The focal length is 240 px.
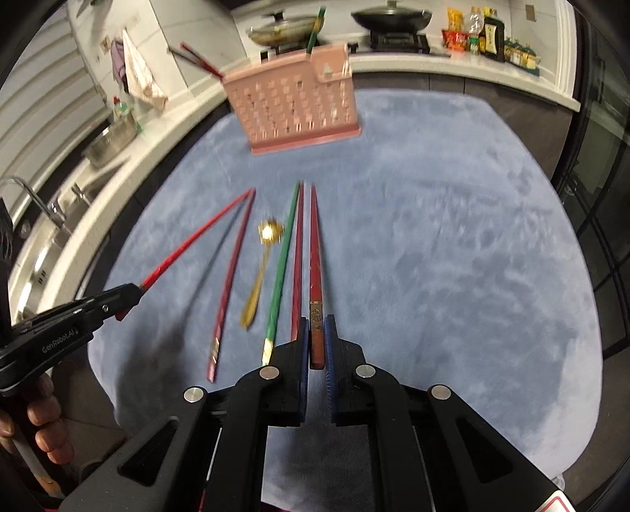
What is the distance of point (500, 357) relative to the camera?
145mm

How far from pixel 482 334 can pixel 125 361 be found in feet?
1.270

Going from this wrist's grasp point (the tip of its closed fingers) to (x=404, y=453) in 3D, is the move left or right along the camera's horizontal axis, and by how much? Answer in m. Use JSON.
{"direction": "right", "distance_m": 0.020}

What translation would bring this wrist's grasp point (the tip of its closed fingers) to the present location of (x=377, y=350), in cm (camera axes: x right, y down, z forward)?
(4.6, 3.0, 4.8)

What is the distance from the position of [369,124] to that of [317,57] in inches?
5.77

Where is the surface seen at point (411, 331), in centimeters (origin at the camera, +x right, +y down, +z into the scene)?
(7.5, 5.2, 17.9)

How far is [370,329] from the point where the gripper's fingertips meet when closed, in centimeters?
7.4

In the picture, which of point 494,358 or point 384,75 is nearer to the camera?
point 494,358

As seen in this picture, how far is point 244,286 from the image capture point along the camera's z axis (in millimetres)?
238

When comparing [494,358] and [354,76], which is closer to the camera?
[494,358]

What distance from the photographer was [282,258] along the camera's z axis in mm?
244

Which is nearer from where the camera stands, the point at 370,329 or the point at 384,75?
the point at 370,329

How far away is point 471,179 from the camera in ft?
0.818

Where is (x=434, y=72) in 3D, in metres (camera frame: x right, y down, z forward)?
(0.354, -0.580, 0.500)

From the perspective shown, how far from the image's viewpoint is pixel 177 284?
262 mm

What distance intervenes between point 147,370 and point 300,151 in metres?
0.368

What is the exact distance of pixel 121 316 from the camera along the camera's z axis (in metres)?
0.152

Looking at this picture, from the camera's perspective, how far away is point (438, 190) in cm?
24.9

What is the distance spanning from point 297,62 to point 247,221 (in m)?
0.227

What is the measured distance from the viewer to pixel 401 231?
23.1 cm

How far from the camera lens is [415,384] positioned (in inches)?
6.11

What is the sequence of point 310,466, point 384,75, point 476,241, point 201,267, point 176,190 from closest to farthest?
point 310,466
point 476,241
point 201,267
point 176,190
point 384,75

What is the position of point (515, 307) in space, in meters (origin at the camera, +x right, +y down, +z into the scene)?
(0.176, 0.037, 0.161)

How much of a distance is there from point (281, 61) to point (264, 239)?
0.797 feet

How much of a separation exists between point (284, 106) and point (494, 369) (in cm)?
39.9

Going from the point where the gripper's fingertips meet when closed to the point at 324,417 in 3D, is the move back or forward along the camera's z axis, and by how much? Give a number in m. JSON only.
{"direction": "forward", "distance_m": 0.028}

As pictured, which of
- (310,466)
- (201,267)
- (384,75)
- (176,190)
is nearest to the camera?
(310,466)
